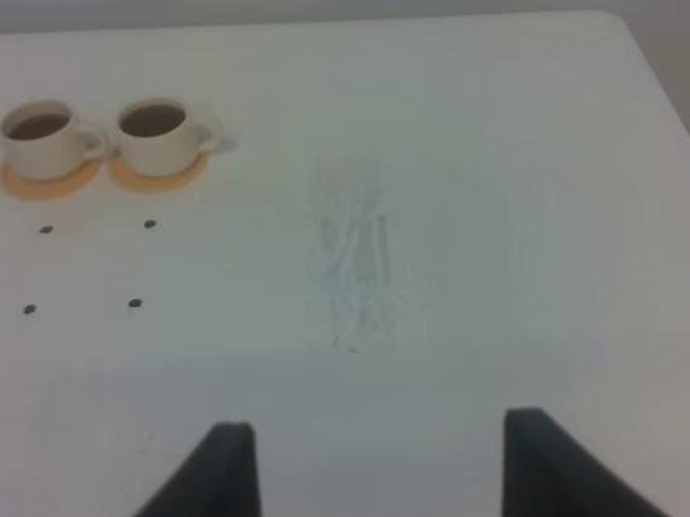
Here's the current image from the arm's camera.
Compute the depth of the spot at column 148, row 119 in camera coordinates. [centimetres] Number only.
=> 49.2
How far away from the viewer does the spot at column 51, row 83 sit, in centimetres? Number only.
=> 55.9
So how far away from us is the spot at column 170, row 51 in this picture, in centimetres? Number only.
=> 58.7
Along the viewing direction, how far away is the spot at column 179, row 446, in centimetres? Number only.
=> 33.4
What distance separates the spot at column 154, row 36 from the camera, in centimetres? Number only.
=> 60.3
